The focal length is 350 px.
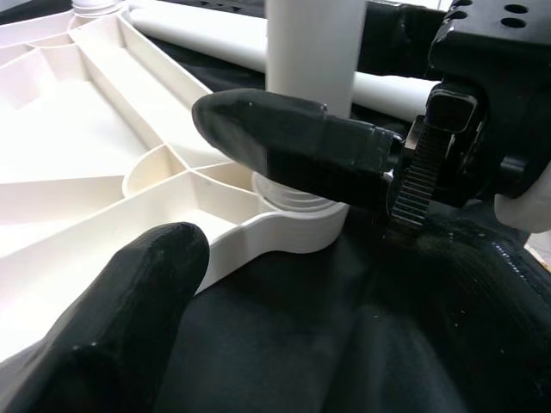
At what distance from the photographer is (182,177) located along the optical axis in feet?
0.546

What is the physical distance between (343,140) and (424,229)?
3.0 cm

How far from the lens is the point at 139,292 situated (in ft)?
0.205

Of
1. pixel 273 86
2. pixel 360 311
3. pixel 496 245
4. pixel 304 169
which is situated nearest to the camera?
pixel 496 245

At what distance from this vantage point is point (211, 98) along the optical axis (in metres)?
0.106

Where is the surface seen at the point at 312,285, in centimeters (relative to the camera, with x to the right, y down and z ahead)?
(1.6, 3.8, 17.6)

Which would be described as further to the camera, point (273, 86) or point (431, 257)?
point (273, 86)

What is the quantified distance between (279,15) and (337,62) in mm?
25

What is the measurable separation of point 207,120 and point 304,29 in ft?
0.139

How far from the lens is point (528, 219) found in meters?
0.107

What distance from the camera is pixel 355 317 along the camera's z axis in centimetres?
16.7

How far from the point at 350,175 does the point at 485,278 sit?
39 mm

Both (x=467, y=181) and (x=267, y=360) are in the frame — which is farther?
(x=267, y=360)

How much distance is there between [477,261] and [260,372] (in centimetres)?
11.1

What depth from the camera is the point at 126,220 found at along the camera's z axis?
0.486 feet

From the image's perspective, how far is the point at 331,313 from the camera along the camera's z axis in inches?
6.58

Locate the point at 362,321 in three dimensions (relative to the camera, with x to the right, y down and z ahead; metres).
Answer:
(0.039, 0.053, 0.165)

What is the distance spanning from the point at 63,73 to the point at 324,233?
0.266m

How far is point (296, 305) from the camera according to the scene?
169mm

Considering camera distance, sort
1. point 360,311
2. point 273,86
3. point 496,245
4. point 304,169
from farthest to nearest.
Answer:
1. point 360,311
2. point 273,86
3. point 304,169
4. point 496,245

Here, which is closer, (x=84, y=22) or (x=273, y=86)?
(x=273, y=86)

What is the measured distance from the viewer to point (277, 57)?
0.119 metres

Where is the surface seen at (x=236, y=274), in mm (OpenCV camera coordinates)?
(-22, 33, 176)
